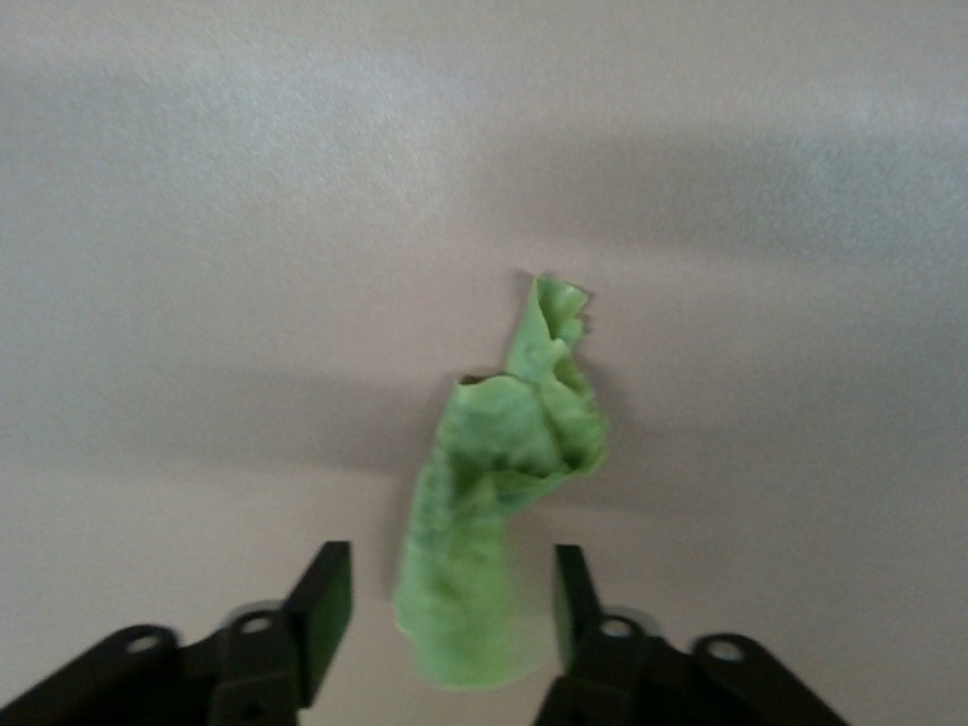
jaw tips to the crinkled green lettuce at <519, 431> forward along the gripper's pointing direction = 28 mm
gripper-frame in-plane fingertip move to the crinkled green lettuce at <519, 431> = 20 mm to the right, 40 mm up
